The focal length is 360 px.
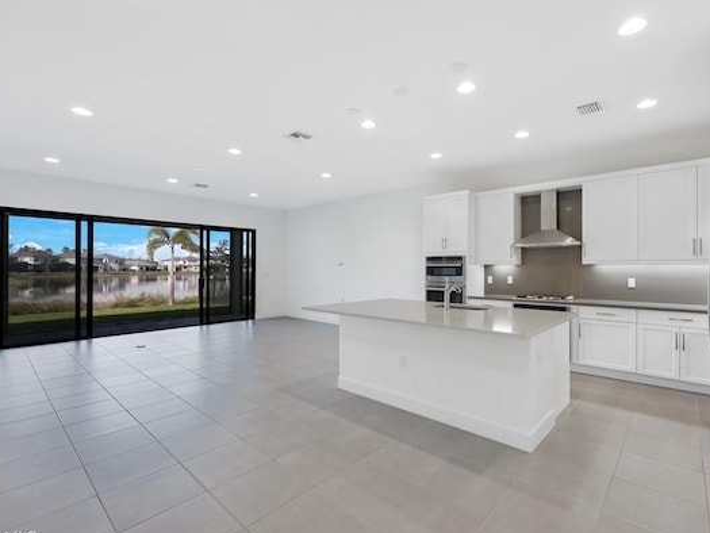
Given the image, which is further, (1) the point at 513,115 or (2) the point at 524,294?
(2) the point at 524,294

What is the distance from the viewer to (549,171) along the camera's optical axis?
16.6 feet

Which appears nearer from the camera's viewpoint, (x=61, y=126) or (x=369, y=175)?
(x=61, y=126)

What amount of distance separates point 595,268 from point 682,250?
3.21ft

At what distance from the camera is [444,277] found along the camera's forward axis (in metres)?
5.74

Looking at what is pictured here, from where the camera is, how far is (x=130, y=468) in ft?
8.20

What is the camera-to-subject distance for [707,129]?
3736 millimetres

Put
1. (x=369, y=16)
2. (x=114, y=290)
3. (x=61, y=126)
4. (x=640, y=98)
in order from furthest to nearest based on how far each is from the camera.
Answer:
(x=114, y=290)
(x=61, y=126)
(x=640, y=98)
(x=369, y=16)

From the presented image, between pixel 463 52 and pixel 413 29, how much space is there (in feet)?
1.47

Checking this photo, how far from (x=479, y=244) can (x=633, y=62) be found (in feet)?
10.5

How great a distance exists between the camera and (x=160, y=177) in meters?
6.40

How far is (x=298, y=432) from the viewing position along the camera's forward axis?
295cm

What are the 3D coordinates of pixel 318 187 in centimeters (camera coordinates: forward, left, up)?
(695, 67, 151)

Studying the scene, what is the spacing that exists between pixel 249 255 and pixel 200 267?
1163 millimetres

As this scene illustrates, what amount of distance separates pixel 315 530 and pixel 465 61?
10.2ft

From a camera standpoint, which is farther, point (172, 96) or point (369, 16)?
point (172, 96)

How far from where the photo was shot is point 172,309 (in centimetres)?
1128

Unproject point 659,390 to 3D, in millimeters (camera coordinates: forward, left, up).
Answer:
(3714, -3299, -1338)

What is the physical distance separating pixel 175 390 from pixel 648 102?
5.46 meters

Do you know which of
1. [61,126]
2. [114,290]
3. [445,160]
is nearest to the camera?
[61,126]

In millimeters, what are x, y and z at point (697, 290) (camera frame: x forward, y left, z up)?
(3968, -3992, -275)

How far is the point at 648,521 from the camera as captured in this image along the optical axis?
181 cm

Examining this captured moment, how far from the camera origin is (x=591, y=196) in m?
4.40
